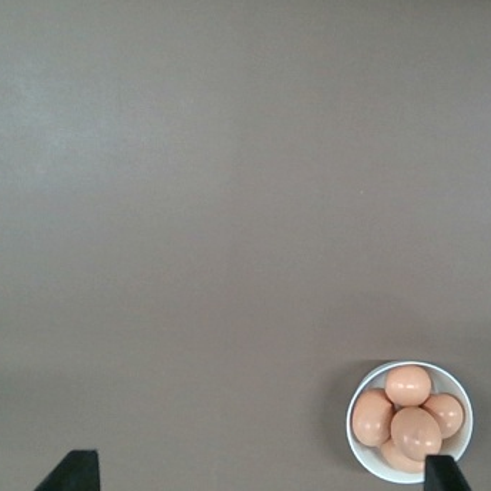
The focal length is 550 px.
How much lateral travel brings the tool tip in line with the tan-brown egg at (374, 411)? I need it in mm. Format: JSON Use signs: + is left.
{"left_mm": -80}
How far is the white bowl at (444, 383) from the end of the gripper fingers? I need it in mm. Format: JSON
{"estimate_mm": 399}
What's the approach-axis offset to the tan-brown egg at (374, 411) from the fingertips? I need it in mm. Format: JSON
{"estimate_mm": 337}
